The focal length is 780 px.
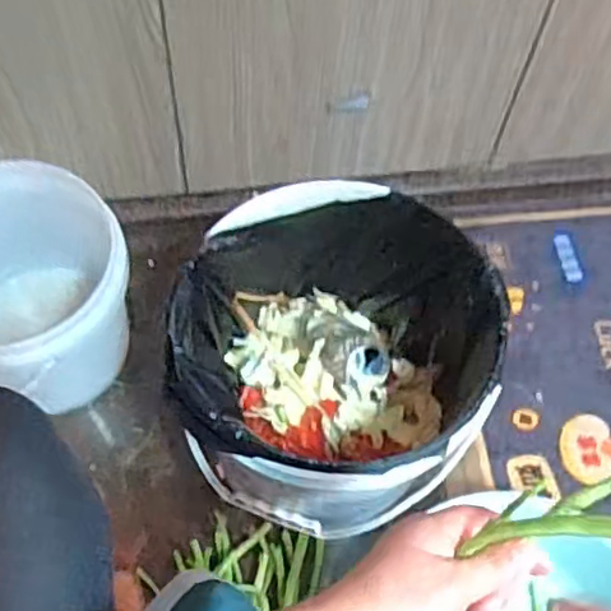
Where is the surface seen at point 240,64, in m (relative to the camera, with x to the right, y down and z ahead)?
(-0.077, -0.262, 0.923)

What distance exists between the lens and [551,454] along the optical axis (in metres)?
0.98

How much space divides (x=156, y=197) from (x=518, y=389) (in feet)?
1.78

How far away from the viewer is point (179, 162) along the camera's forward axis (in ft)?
3.40

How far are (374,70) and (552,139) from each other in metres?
0.29

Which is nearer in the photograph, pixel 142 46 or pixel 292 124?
pixel 142 46

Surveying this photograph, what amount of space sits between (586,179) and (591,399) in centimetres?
32.6

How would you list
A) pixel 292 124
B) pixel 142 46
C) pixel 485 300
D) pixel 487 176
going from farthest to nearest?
1. pixel 487 176
2. pixel 292 124
3. pixel 142 46
4. pixel 485 300

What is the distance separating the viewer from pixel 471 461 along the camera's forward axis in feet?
3.13

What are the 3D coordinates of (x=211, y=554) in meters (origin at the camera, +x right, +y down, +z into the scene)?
(-0.113, 0.298, 0.892)

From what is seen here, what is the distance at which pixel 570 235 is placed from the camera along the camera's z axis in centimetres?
117.0

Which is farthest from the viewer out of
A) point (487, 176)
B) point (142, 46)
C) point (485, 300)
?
point (487, 176)

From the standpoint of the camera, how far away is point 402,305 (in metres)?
0.88

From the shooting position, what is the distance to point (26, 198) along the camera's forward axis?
3.384ft

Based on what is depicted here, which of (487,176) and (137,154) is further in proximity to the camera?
(487,176)

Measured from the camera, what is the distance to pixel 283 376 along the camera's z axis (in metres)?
0.87

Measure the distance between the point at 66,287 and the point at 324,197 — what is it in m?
0.52

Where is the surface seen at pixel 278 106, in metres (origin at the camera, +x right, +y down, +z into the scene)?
(-0.037, -0.230, 0.982)

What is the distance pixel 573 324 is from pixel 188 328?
583 millimetres

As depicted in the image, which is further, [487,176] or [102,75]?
[487,176]

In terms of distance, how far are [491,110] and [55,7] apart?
53.2cm

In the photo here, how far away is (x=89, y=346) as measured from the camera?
0.88 meters

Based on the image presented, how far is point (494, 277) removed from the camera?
2.465 feet
